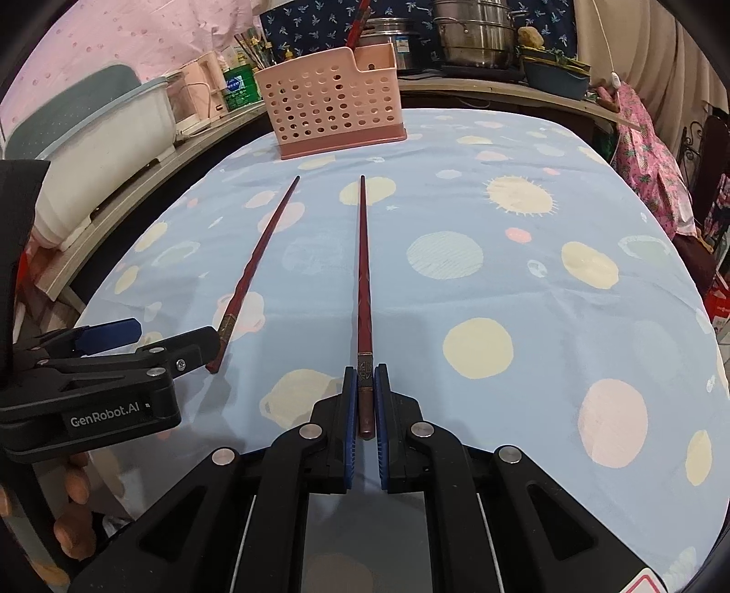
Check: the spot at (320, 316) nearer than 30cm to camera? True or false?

true

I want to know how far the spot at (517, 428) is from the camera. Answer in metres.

0.101m

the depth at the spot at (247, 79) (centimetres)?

64.6cm

